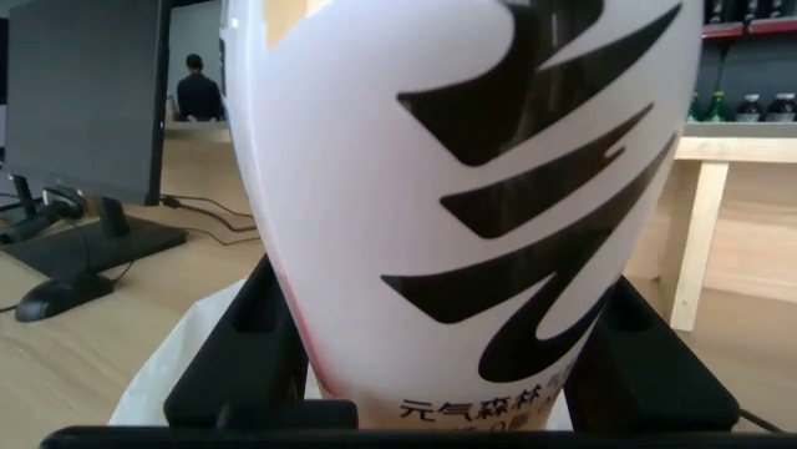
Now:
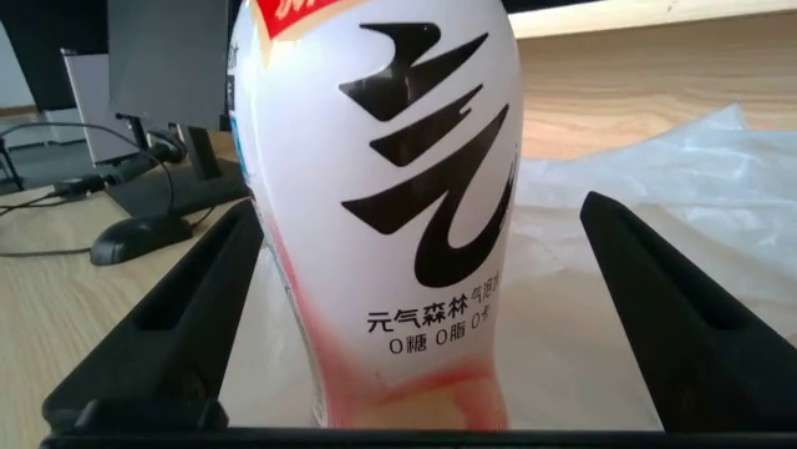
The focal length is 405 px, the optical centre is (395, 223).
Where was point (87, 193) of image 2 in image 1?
out of view
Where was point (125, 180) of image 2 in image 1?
[21, 238]
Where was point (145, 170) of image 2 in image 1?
[42, 227]
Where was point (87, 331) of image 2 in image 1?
[38, 371]
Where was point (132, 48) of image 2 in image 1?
[40, 120]
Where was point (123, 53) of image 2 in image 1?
[28, 122]
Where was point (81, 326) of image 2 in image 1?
[31, 369]
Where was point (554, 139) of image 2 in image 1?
hidden
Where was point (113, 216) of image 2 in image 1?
[23, 276]
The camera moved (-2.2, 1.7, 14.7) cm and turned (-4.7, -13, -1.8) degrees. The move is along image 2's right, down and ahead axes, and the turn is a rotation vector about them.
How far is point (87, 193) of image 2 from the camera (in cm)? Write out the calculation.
Same point in image 1: out of view, so can't triangulate
Estimated depth ~ 60.6 cm
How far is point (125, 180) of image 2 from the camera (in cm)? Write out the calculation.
Same point in image 1: (21, 238)
Lens distortion: small
Corrected for the turn = (21, 238) rotated by (4.7, 13, 1.8) degrees = (164, 196)
Shift in x = 164 - 125 = 39 px
Pixels from centre = 164 - 395 = -231 px
Depth = (focal length * move right - pixels from centre * move ahead) / shift = (405 * (-2.2) - (-231) * 14.7) / 39 = (-891 - (-3395.7)) / 39 = 2504.7 / 39 = 64.2 cm
